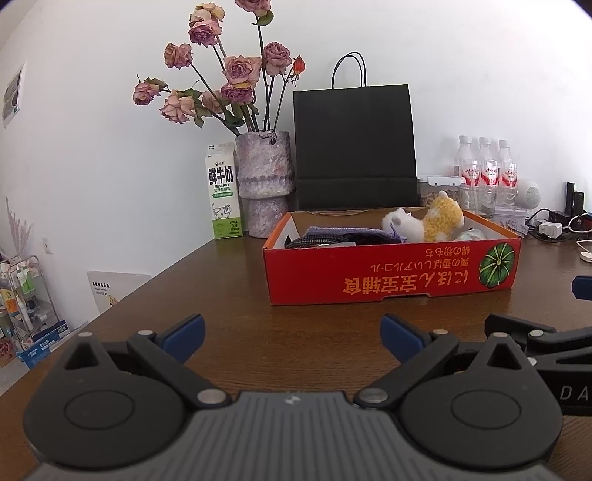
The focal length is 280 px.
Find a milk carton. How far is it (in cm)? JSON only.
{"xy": [224, 192], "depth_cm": 63.9}
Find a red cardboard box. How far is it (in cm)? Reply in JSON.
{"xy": [389, 274], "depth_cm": 29.3}
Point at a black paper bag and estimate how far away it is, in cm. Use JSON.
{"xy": [355, 148], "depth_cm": 53.8}
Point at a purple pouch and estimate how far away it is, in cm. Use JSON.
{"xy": [344, 233], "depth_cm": 35.3}
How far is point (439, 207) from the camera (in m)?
0.38
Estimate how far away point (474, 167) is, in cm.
53.4
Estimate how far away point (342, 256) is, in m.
0.29
